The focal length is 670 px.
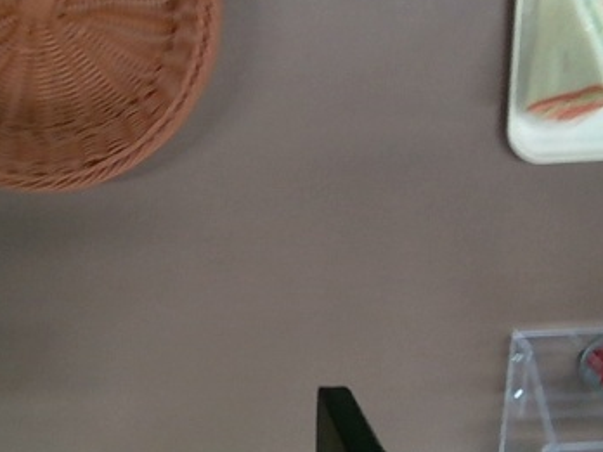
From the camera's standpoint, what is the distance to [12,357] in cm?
63.7

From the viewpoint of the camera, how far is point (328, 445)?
139 millimetres

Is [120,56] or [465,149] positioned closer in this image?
[120,56]

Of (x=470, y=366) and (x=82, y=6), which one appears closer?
(x=82, y=6)

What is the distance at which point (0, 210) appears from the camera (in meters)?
0.582

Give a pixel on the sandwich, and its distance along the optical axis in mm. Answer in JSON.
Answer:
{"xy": [588, 32], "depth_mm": 518}

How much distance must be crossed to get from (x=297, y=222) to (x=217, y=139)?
10.7cm

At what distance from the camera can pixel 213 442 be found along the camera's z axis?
0.697 m

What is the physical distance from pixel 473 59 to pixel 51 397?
0.510 metres

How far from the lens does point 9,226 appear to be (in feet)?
1.931

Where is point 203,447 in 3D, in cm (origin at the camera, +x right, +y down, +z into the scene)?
(-10.1, 22.4, 69.9)

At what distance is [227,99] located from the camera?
57.3cm

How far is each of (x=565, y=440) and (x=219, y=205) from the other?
0.436m

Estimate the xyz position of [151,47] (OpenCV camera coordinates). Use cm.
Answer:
(-12.3, -14.7, 53.2)

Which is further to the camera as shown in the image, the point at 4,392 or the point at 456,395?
the point at 456,395

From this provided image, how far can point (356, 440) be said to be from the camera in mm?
126

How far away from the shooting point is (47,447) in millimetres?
678

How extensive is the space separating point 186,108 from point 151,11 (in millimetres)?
89
